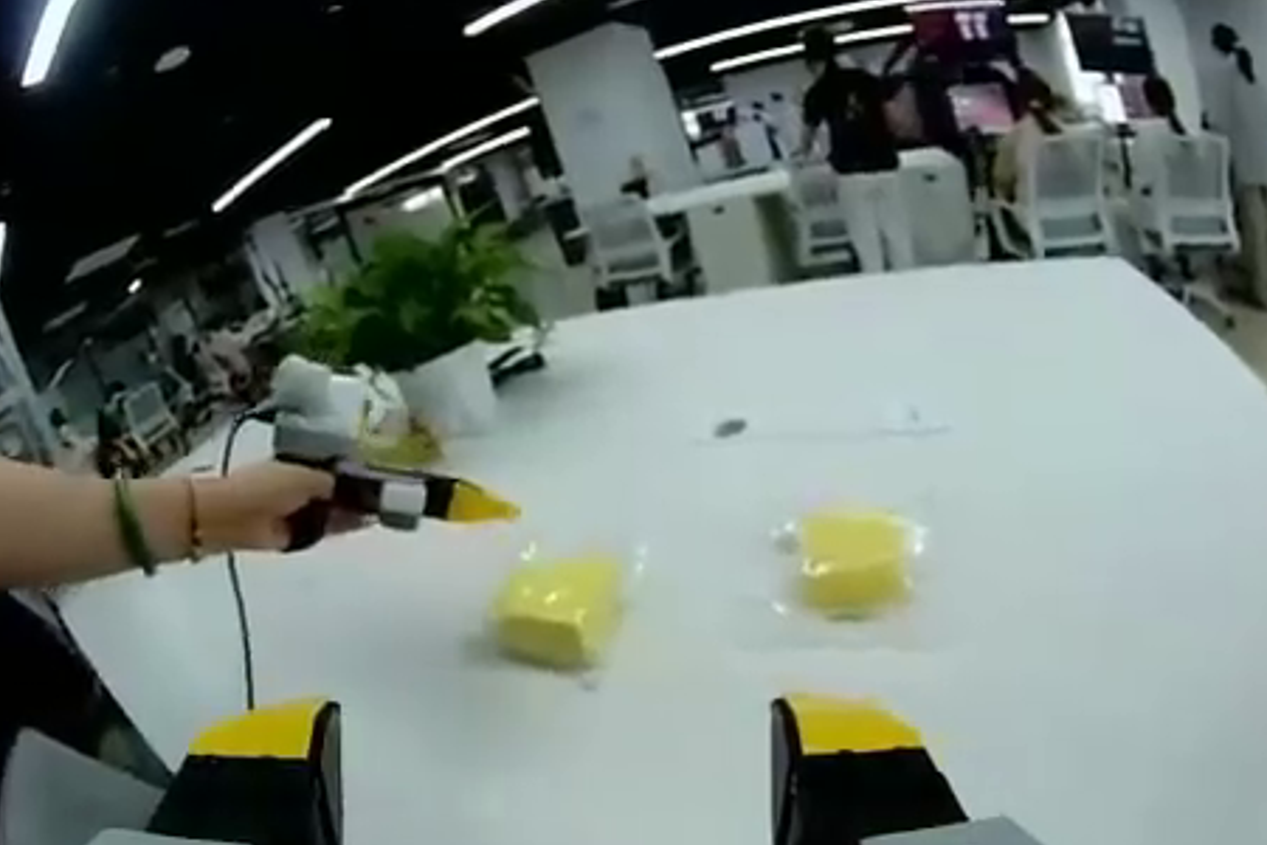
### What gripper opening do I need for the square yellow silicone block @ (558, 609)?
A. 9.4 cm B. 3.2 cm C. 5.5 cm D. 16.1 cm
A

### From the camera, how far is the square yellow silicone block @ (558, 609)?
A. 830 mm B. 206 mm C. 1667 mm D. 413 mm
D

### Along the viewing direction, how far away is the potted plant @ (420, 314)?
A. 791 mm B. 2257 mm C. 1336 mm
A

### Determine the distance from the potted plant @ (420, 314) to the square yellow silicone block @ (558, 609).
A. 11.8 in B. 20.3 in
B

